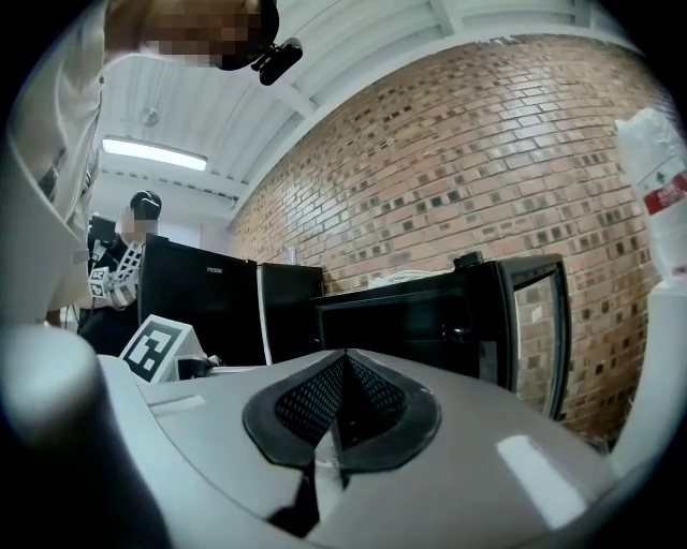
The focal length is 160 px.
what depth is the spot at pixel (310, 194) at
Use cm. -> 102.8 cm.
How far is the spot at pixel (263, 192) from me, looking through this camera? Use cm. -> 153.9 cm.
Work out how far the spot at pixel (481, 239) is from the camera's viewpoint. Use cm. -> 46.8 cm.
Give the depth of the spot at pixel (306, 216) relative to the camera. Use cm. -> 104.2 cm.
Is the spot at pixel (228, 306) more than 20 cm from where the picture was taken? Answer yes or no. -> Yes.
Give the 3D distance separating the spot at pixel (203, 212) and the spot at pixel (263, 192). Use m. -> 1.367 m.
